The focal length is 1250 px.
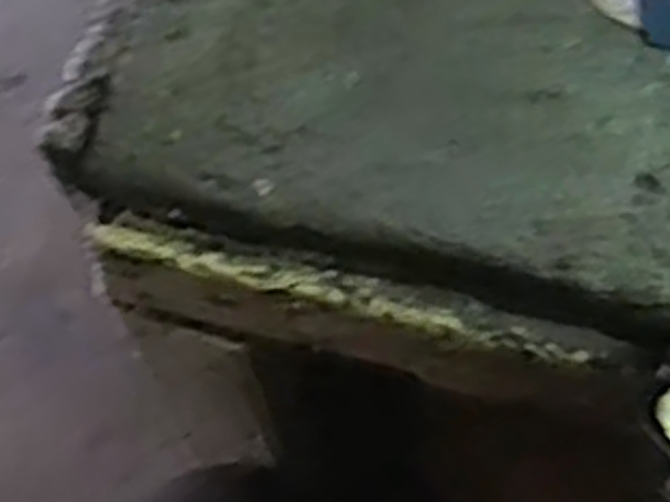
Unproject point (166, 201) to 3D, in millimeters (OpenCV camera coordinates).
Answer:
(-62, -19, 465)

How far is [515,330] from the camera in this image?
0.464 meters

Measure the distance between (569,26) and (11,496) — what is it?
3.542ft

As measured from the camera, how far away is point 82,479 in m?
1.431

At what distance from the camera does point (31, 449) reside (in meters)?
1.432

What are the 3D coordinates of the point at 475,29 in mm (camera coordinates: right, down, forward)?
(55, -88, 489)

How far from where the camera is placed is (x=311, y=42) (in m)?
0.485

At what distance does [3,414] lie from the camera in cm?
143.4

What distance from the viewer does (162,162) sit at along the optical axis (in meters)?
0.461

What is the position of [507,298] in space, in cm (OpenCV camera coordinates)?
(6.3, 1.7, 46.0)

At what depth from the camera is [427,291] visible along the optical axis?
0.469 metres

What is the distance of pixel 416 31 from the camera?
0.488 metres

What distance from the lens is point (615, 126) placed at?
1.542ft
